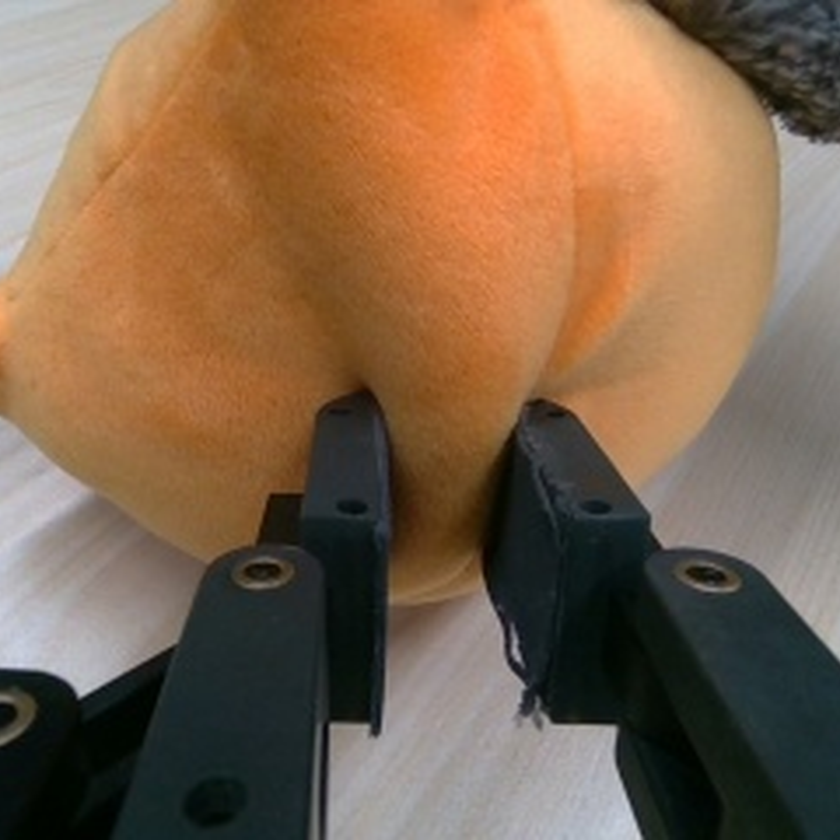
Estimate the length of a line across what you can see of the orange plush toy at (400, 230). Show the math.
True size ≈ 10.1 cm
Endpoints: (113, 56), (706, 415)
Size in pixels = √((706 - 113)² + (415 - 56)²) = 693 px
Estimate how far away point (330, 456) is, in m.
0.084
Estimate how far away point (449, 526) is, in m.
0.097
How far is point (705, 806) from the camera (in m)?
0.064
